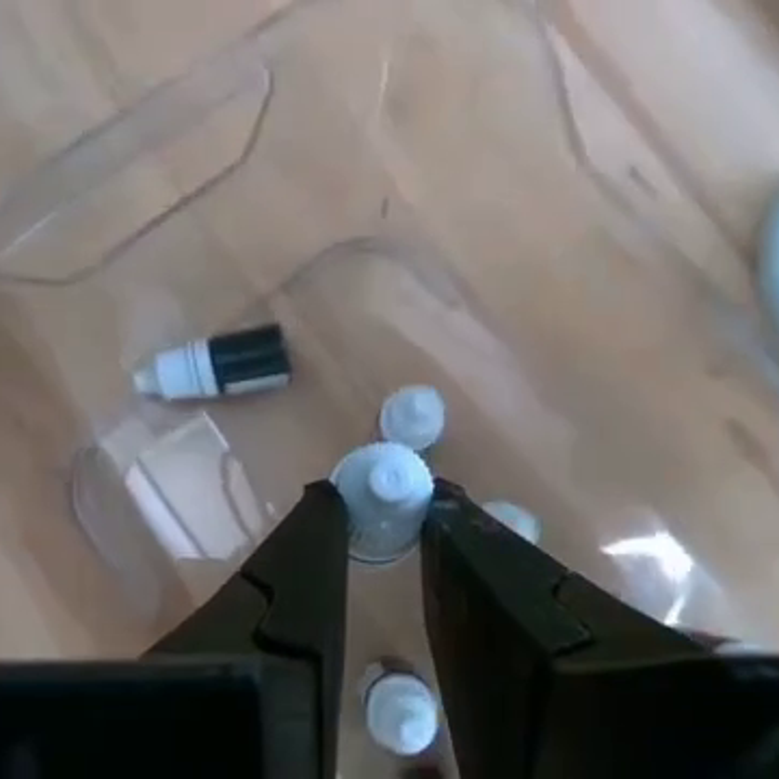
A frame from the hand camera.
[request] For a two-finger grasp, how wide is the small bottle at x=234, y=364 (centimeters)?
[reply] About 1.8 centimeters, judging by the image.
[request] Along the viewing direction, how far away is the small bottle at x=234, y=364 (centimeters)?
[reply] I'd say 21.7 centimeters.
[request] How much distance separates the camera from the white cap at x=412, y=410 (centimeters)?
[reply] 19.1 centimeters, roughly.
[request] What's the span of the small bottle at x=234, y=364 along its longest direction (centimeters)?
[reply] 4.8 centimeters or so.
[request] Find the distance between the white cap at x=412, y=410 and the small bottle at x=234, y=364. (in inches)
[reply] Roughly 2.3 inches in a straight line.
